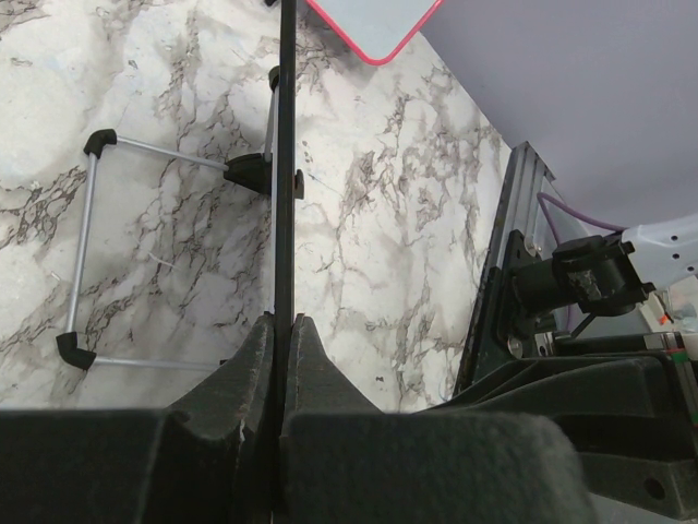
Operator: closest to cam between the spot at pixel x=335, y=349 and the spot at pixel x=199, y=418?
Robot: spot at pixel x=199, y=418
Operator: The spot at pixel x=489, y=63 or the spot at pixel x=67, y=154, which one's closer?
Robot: spot at pixel x=67, y=154
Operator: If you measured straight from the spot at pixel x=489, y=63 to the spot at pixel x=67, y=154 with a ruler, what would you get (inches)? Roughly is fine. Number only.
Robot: 26
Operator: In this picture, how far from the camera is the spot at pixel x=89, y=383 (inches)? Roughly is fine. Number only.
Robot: 10
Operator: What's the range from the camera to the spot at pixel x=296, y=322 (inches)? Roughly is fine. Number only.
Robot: 5
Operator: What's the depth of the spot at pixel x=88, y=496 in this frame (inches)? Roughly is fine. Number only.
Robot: 1
